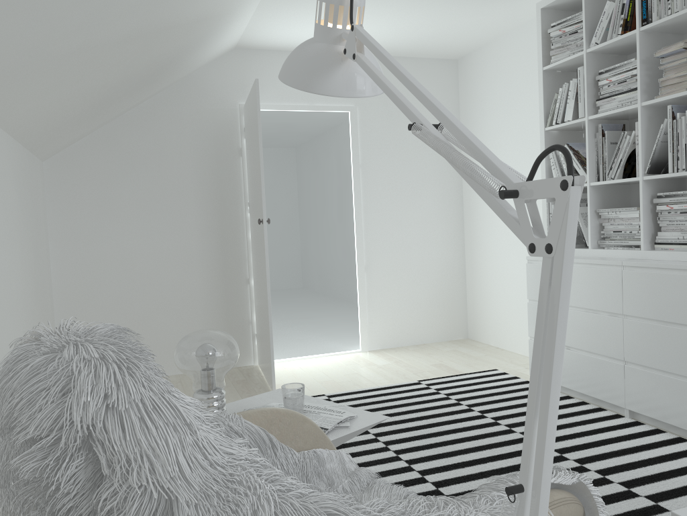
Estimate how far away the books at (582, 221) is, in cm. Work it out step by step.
Opposite edges: (583, 189), (585, 247)
Physical size ~ 35.5 cm
Apparent size = sqrt((585 - 583)**2 + (247 - 189)**2) = 58 px
Focal length ~ 590 px
Distance = focal length * physical size / apparent size = 590 * 35.5 / 58 = 361.1 cm
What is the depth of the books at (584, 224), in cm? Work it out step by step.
Opposite edges: (584, 206), (586, 245)
Physical size ~ 23.1 cm
Apparent size = sqrt((586 - 584)**2 + (245 - 206)**2) = 39 px
Distance = focal length * physical size / apparent size = 590 * 23.1 / 39 = 349.5 cm
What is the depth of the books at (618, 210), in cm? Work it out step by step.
Opposite edges: (597, 212), (639, 207)
Physical size ~ 23.6 cm
Apparent size = sqrt((639 - 597)**2 + (212 - 207)**2) = 42 px
Distance = focal length * physical size / apparent size = 590 * 23.6 / 42 = 331.5 cm
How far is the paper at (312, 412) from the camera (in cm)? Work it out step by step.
Opposite edges: (268, 407), (350, 412)
Physical size ~ 23.6 cm
Apparent size = sqrt((350 - 268)**2 + (412 - 407)**2) = 82 px
Distance = focal length * physical size / apparent size = 590 * 23.6 / 82 = 169.8 cm
